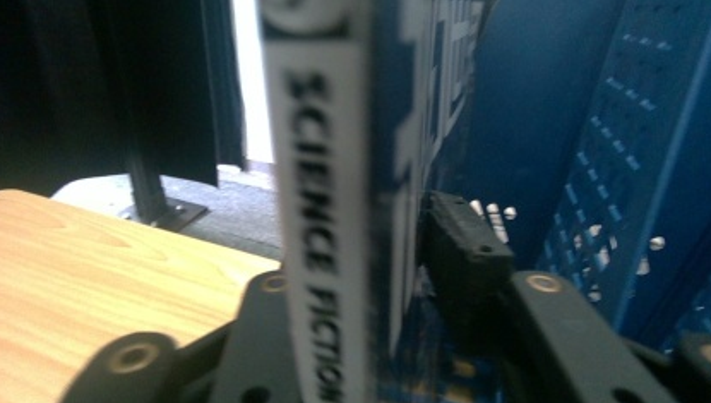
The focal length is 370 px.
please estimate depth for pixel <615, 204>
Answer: 5.4 inches
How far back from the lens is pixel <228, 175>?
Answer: 75.0 inches
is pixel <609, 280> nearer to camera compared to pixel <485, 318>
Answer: No
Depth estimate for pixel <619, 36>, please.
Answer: 6.7 inches
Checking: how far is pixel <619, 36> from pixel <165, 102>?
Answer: 55.7 inches
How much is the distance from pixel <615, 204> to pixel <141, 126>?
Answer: 59.4 inches
